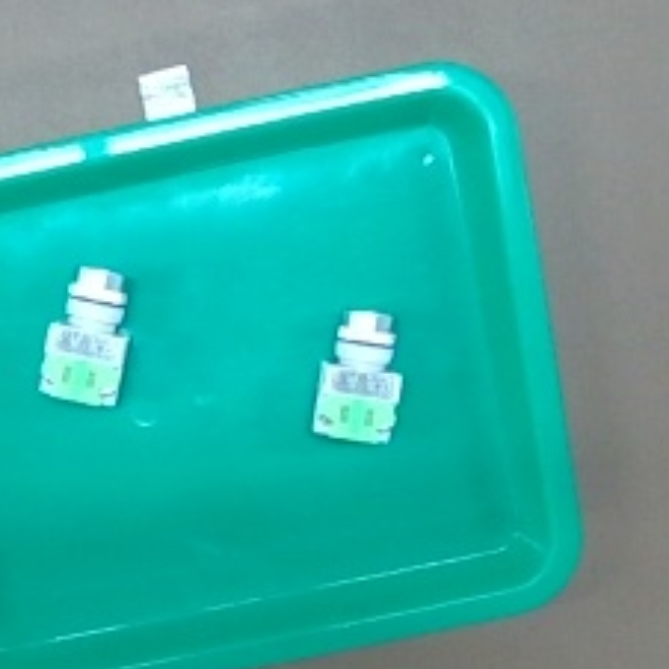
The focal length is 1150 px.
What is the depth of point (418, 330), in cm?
56.5
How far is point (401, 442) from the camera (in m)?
0.57
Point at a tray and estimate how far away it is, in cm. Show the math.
Location: (217, 534)
Endpoints: (148, 111), (260, 668)
Span in pixels = √((260 - 148)² + (668 - 111)²) = 568 px
Real span ≈ 27.0 cm
Depth = focal length · real span / span in pixels = 1150 · 27.0 / 568 = 54.7 cm
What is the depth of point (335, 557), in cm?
58.4
